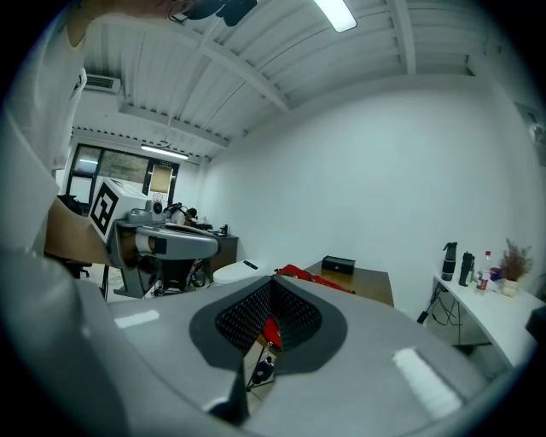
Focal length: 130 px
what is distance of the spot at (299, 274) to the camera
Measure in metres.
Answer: about 0.51 metres
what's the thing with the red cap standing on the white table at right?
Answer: a bottle
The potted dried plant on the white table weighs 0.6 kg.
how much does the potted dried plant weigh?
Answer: The potted dried plant weighs 0.6 kg.
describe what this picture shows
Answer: A fisheye view from a gripper in a white-walled workshop or office, with a beam ceiling, desks and equipment on the left and a white table holding bottles and a dried plant on the right.
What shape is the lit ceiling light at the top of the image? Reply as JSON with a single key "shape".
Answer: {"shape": "rectangle"}
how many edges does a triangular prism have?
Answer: nine edges
